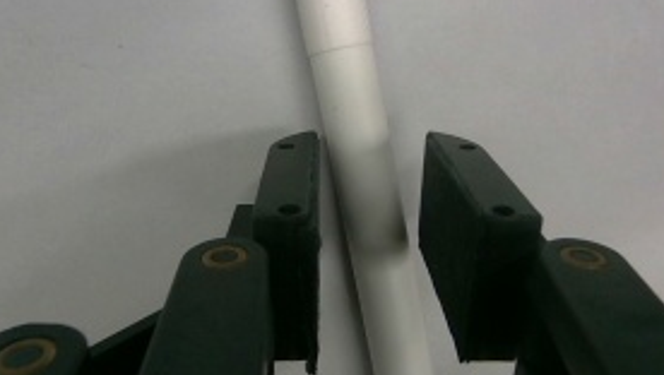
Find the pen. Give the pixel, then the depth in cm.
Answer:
(362, 155), 9.6 cm

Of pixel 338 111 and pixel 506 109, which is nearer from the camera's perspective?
pixel 338 111

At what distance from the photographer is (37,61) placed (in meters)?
0.10

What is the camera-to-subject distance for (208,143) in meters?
0.11

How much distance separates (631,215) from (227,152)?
103 millimetres

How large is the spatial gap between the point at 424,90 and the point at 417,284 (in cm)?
4.3

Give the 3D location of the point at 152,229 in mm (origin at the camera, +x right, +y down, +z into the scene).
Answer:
(-36, 9, 106)

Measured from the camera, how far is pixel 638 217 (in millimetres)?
134

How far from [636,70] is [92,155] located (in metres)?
0.13

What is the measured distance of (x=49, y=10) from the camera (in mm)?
96

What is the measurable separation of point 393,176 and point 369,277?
0.02 meters

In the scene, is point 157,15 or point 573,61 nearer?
point 157,15

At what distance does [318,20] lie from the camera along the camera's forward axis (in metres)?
0.10

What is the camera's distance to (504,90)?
0.12m

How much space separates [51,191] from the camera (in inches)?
3.95

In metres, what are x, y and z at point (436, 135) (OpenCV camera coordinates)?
(0.020, -0.010, 0.098)

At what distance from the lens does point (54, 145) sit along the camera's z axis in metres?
0.10
